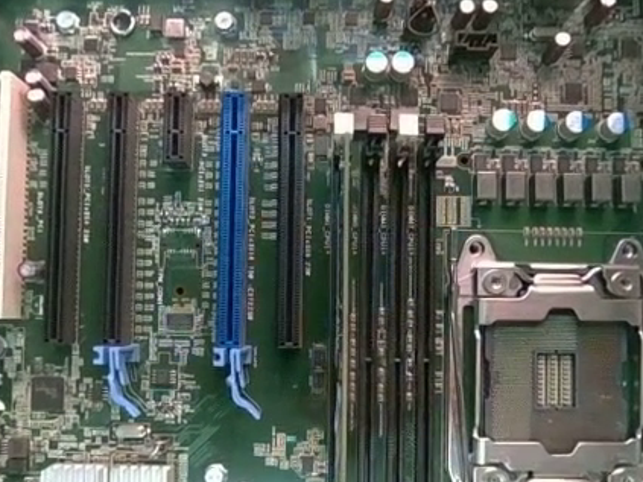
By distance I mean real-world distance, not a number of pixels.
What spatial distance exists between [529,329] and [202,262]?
120 mm

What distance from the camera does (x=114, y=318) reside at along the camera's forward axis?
0.21 m

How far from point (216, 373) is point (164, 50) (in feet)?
0.40

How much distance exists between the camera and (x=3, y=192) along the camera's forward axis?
20.6 cm

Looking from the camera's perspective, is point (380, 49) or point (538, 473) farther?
point (380, 49)

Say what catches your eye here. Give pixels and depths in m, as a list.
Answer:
- processor socket [557, 374]: 0.212 m

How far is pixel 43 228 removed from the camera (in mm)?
219

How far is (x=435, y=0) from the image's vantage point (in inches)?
9.07

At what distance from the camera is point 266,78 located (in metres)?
0.23

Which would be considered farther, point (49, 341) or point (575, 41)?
point (575, 41)

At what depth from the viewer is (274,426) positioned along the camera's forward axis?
0.690ft

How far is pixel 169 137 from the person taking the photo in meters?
0.21

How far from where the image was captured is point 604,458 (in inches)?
8.02

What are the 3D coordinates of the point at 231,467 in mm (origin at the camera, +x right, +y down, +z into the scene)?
(-32, 81, 208)

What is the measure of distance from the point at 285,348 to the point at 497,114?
0.369 feet

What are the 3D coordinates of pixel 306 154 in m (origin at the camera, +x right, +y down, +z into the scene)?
(-0.006, -0.031, 0.223)

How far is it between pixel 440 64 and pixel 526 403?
0.419 feet
